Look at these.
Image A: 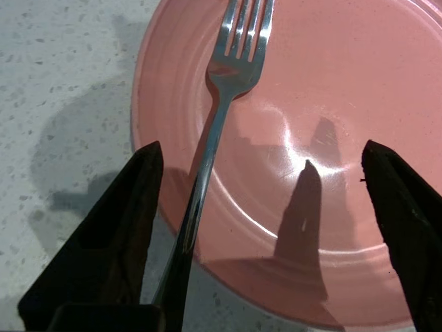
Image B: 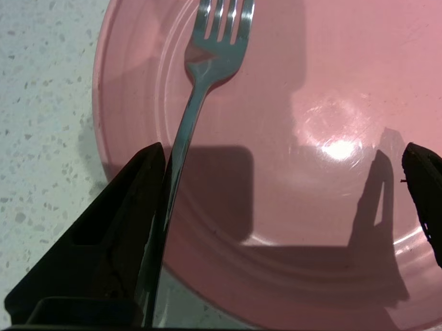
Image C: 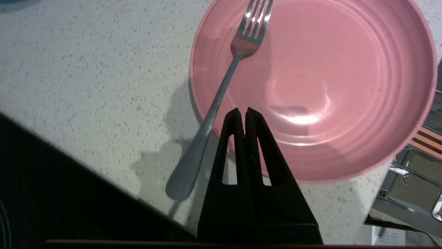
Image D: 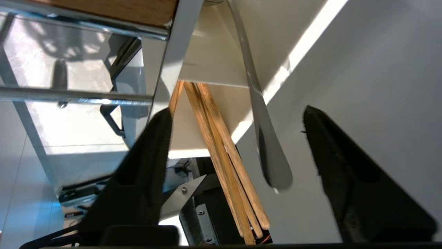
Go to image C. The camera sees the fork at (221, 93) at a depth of 0.193 m.
